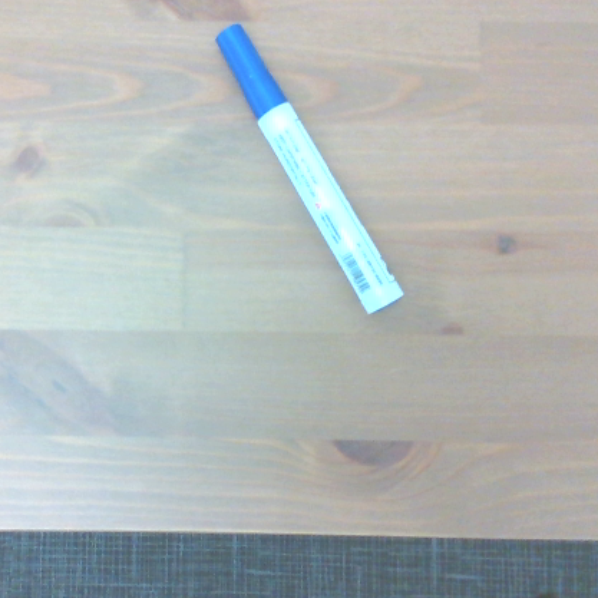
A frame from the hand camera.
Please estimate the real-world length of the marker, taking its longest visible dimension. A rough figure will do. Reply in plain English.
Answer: The longest measurement of the marker is around 13 centimeters.
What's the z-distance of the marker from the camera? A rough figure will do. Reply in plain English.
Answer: The distance from the camera to the marker is 36 centimeters.
